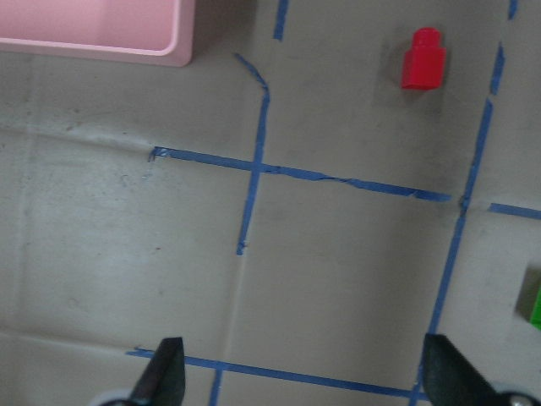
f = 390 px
**Question:** Camera view: the red block left or right of the gripper?
**Answer:** right

**Question:** I want to point straight at the red block. In my camera view, up or down?
**Answer:** up

